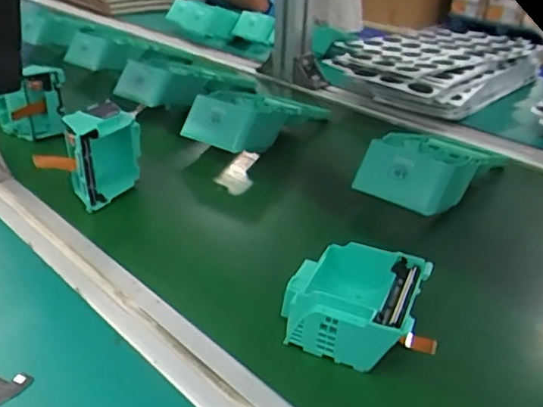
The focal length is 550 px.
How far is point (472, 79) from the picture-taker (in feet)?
2.307

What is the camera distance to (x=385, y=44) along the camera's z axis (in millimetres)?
769

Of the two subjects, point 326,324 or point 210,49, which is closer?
point 326,324

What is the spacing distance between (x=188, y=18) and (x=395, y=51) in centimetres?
40.3

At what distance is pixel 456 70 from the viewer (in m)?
0.708

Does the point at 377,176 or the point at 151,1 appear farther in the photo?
the point at 151,1

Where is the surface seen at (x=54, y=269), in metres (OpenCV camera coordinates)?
(-0.153, 0.047, 0.390)

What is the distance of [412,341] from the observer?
342 mm

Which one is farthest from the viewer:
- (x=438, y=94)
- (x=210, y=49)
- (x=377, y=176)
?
(x=210, y=49)

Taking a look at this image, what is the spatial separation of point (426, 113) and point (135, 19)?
2.326 feet

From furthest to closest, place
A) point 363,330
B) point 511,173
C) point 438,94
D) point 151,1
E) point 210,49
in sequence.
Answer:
point 151,1, point 210,49, point 438,94, point 511,173, point 363,330

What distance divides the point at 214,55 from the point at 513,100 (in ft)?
1.556

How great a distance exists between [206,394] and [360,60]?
0.537 metres

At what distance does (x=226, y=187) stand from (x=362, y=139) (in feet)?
0.559

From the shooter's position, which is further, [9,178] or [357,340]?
[9,178]

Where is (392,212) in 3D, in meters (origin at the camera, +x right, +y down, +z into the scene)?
(0.103, 0.007, 0.468)

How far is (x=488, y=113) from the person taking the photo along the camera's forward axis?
71.0 cm

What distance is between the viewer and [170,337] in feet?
1.114

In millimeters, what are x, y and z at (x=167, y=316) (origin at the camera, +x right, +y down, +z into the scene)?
(-67, 73, 355)

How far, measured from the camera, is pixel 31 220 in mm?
451

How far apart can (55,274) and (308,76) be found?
1.635 ft

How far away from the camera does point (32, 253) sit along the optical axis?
0.405 metres

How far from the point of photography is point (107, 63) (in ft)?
2.595
